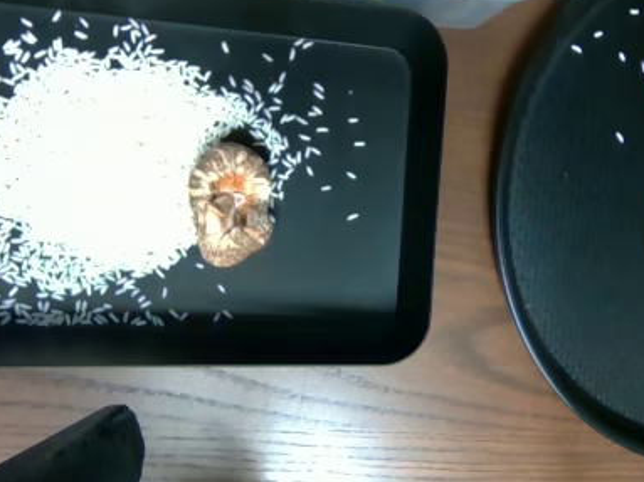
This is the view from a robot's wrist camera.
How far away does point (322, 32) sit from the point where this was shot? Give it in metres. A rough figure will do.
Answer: 0.30
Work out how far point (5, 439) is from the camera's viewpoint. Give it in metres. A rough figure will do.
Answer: 0.32
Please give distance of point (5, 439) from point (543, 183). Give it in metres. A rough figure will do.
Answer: 0.34
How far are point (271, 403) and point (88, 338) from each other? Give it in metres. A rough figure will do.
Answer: 0.11
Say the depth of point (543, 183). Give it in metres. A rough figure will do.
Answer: 0.33
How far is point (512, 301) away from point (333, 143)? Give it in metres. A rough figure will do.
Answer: 0.14
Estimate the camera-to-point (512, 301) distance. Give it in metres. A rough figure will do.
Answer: 0.32
